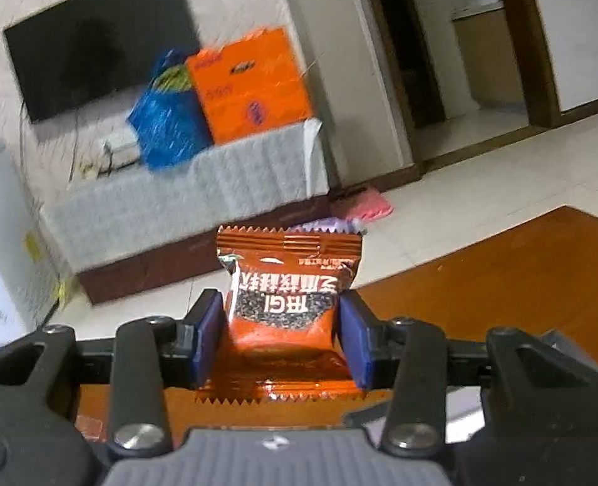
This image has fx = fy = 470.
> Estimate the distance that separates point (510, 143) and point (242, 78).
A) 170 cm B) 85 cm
A) 170 cm
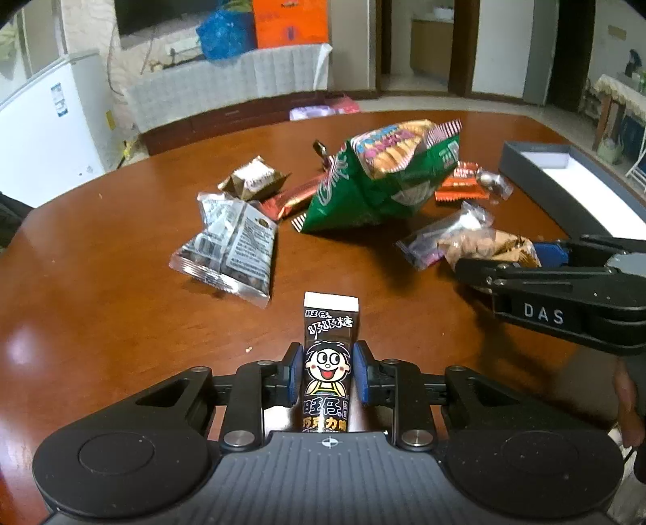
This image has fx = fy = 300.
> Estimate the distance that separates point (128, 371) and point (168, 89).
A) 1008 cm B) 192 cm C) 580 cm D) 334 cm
B) 192 cm
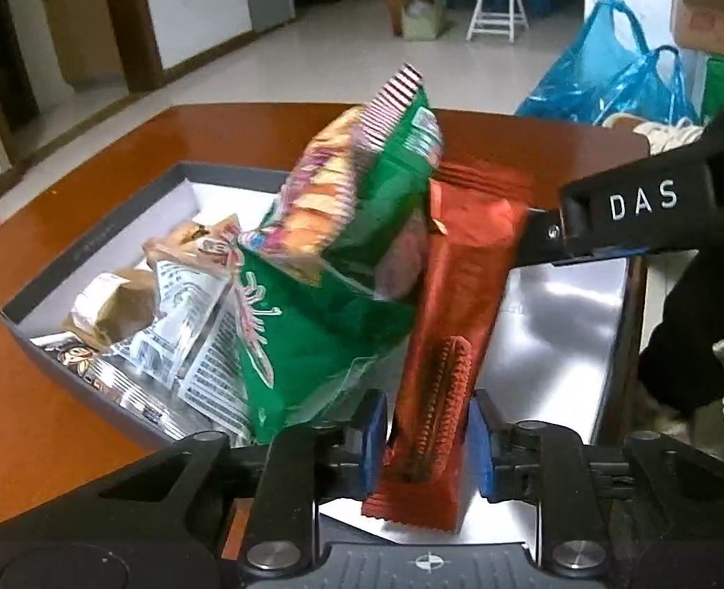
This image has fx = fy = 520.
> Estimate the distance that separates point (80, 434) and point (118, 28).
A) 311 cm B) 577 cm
A) 311 cm
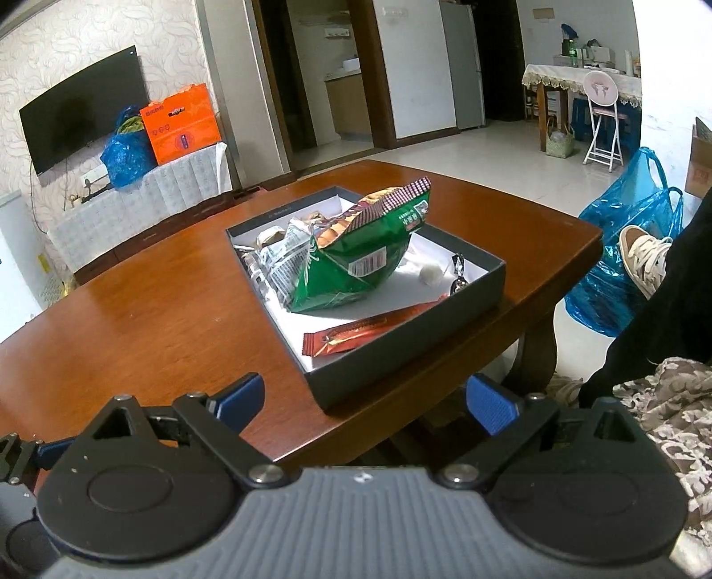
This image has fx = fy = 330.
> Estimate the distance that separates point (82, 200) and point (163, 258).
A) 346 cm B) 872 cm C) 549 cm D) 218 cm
D) 218 cm
